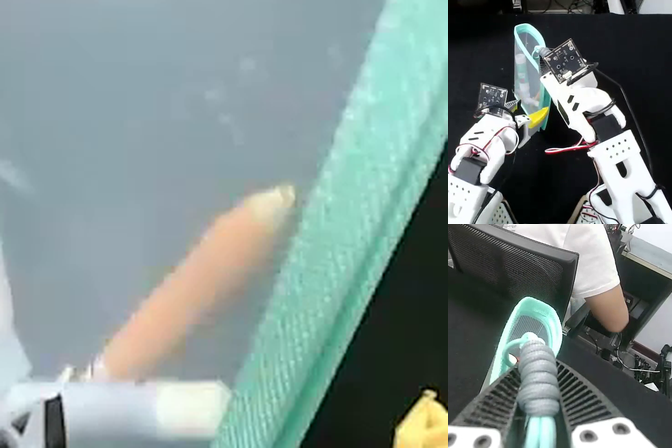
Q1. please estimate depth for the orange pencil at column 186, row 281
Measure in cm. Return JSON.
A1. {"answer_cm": 14.8}

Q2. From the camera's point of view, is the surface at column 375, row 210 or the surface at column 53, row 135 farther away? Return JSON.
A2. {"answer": "surface at column 53, row 135"}

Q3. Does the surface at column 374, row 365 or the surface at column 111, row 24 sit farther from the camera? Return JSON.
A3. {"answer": "surface at column 374, row 365"}

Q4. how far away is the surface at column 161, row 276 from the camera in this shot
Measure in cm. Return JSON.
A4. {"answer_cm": 15.2}

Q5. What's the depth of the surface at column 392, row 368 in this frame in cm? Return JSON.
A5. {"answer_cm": 31.0}

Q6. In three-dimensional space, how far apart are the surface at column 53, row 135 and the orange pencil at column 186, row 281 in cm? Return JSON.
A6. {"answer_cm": 3.8}

